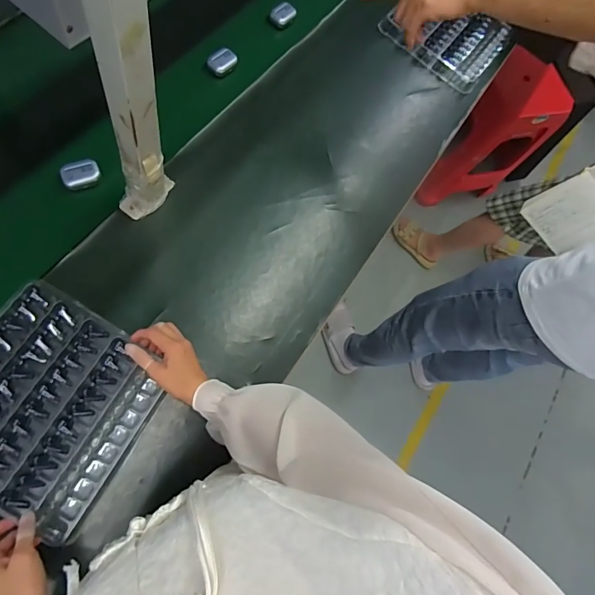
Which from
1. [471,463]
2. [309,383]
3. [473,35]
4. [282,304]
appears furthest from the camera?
[471,463]

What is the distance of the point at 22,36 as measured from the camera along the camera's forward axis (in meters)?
0.627

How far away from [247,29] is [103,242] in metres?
0.536

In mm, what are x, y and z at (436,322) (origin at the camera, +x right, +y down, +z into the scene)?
(319, 55, 962)

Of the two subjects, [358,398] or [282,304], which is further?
[358,398]

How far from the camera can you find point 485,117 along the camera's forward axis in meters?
1.306

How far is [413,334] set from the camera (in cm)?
102.9

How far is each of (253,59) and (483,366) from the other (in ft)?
3.236

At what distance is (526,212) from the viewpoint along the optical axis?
0.880 m

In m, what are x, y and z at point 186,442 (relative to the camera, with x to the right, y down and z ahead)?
(-0.159, 0.203, 0.571)

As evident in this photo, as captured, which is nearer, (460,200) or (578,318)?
(578,318)

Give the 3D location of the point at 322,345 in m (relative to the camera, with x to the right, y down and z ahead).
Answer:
(0.079, 0.156, 1.373)

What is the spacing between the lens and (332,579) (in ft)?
0.760

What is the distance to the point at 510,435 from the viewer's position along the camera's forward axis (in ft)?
5.040

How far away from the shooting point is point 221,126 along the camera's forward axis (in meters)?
0.693

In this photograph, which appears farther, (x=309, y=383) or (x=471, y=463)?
(x=471, y=463)

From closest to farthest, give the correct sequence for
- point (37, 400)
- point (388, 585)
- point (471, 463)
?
point (388, 585) → point (37, 400) → point (471, 463)

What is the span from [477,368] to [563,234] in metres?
0.475

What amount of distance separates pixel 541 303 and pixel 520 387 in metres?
0.970

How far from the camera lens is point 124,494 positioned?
20.66 inches

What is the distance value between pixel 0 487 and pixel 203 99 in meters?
0.692

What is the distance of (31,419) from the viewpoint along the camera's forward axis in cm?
50.2

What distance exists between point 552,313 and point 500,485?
1059 mm
